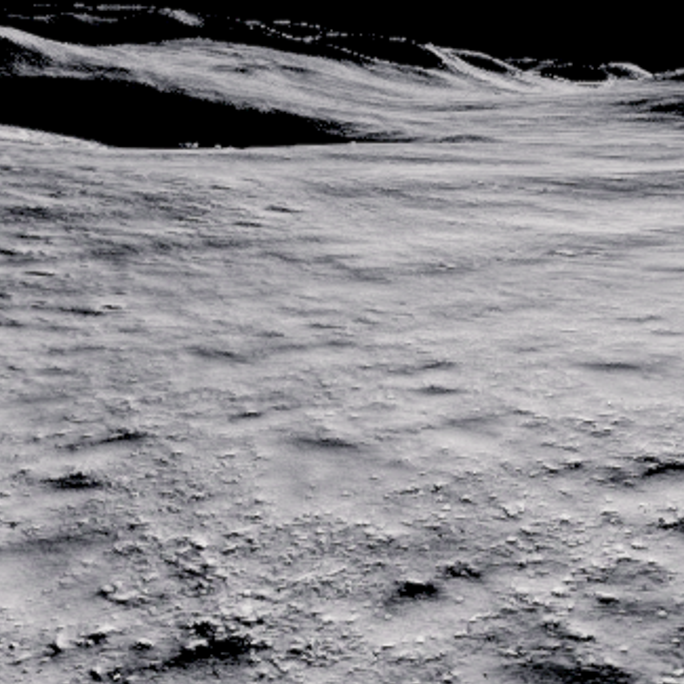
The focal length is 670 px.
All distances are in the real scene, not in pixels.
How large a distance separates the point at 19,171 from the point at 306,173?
13074mm

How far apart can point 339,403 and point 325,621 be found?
4.12 metres

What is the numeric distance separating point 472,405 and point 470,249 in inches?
466

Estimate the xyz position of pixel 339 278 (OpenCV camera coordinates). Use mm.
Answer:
(57, -1400, 15960)

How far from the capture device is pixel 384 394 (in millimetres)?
8485

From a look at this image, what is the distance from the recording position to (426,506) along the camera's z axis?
5.66 meters

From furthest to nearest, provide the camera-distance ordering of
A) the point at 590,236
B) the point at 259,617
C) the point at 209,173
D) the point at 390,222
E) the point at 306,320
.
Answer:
the point at 209,173
the point at 390,222
the point at 590,236
the point at 306,320
the point at 259,617

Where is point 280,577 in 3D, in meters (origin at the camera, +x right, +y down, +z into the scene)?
(-0.43, 1.75, 4.97)

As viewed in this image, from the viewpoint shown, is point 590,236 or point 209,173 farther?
point 209,173

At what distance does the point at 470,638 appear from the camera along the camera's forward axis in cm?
398

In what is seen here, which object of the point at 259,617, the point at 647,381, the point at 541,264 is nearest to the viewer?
the point at 259,617

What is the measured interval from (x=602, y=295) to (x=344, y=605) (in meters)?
10.2

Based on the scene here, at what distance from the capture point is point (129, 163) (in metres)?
65.4

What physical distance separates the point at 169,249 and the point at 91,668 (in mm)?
16288

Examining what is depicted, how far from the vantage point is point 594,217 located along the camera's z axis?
2505cm

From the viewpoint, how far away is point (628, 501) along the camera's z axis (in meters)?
5.23

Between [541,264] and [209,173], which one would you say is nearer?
[541,264]

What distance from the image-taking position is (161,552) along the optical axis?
18.2 feet

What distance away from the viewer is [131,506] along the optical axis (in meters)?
6.39

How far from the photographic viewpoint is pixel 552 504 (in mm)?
5383

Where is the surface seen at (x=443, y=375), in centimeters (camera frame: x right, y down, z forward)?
(139, 47, 896)

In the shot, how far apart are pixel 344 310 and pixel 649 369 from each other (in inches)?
247

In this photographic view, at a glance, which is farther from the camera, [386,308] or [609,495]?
[386,308]
